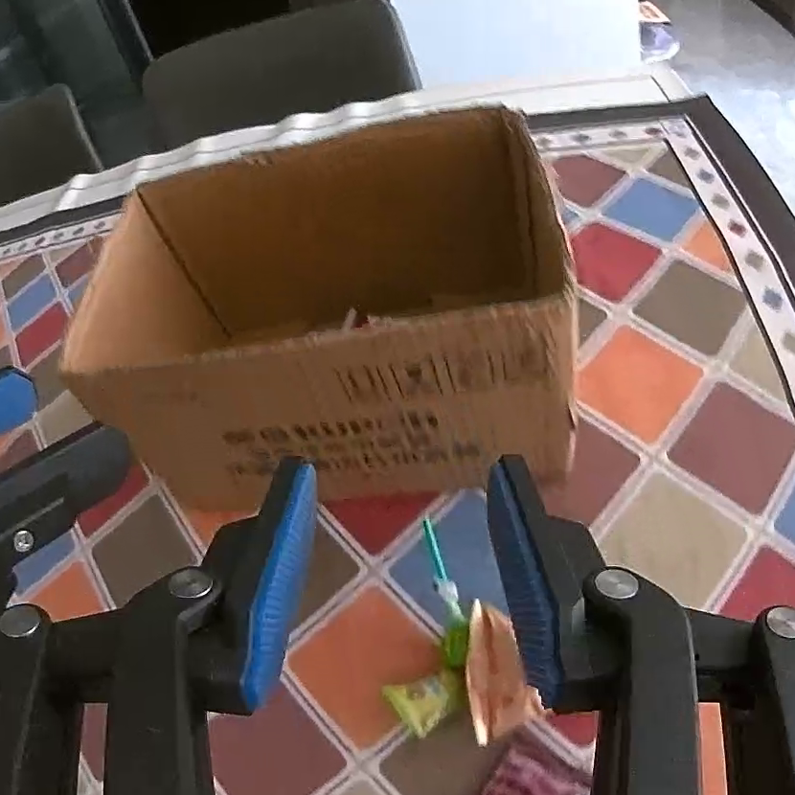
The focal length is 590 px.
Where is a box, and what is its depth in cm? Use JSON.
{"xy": [448, 273], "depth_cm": 38.6}
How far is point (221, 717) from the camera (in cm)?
25.1
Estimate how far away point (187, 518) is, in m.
0.343
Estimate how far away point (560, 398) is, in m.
0.244
